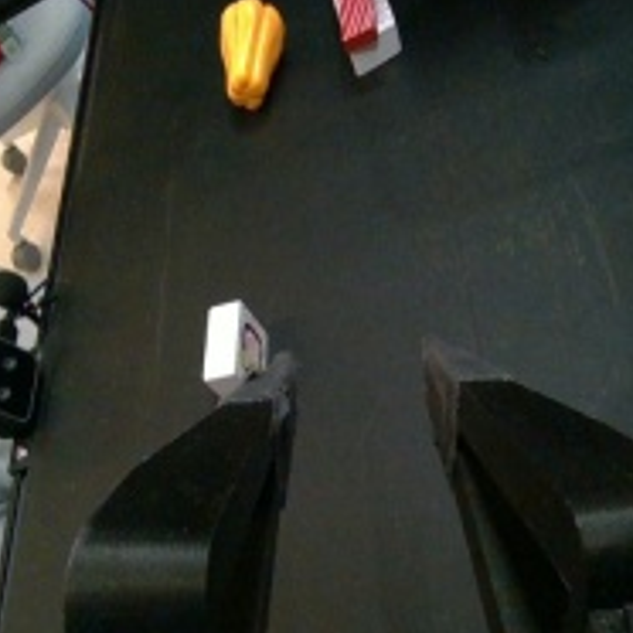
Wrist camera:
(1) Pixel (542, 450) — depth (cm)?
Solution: About 7.2 cm.
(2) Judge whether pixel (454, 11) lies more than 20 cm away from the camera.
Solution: Yes.
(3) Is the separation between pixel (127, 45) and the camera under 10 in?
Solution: No.
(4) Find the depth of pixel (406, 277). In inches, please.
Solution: About 13.2 in.
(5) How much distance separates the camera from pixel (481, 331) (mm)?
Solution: About 301 mm.
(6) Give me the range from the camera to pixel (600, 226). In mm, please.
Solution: About 295 mm.
